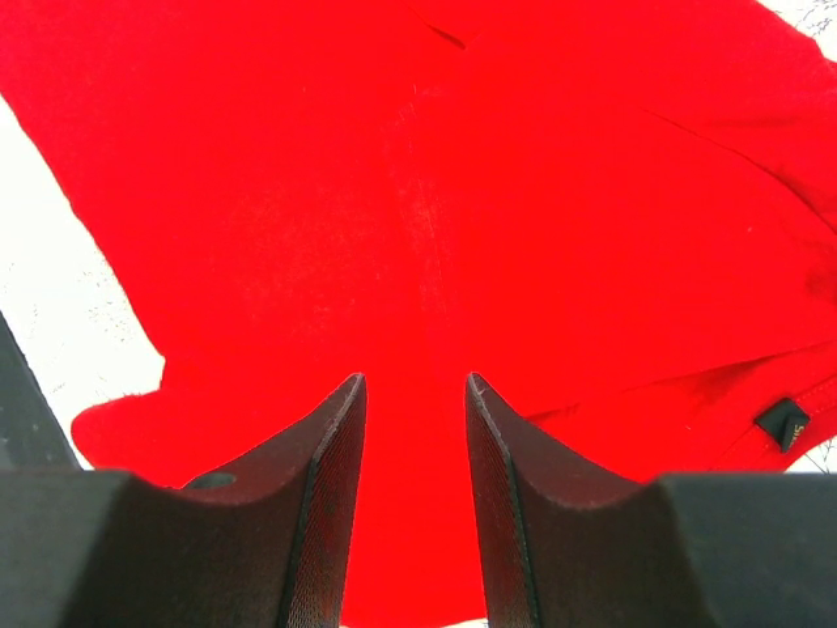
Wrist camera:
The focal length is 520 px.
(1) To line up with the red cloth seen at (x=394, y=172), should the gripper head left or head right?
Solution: Left.
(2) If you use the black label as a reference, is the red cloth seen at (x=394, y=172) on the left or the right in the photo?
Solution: Left.
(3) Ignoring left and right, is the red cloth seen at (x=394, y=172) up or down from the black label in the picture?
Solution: Up.
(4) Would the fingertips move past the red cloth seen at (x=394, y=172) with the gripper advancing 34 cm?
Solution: Yep.
